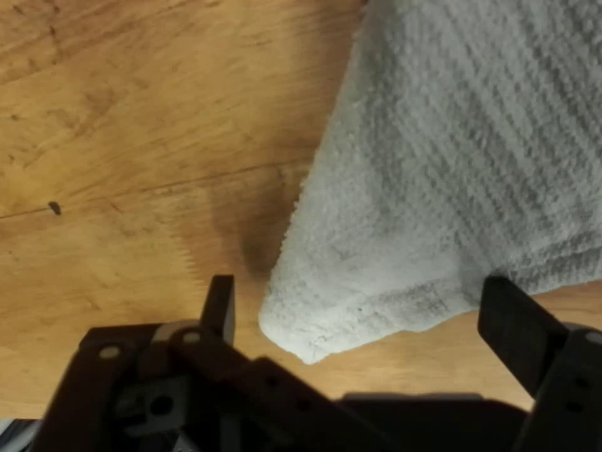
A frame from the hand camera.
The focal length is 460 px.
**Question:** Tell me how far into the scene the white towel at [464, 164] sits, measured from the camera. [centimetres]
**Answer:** 12.9 centimetres

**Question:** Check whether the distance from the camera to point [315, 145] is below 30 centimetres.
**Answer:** yes

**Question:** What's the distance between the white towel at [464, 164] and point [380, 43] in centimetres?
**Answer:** 4.1 centimetres

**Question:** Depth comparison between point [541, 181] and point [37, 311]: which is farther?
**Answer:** point [37, 311]

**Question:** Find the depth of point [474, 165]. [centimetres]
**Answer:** 12.9 centimetres

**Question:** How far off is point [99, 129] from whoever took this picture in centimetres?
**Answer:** 14.8 centimetres

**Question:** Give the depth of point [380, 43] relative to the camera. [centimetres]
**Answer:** 11.4 centimetres

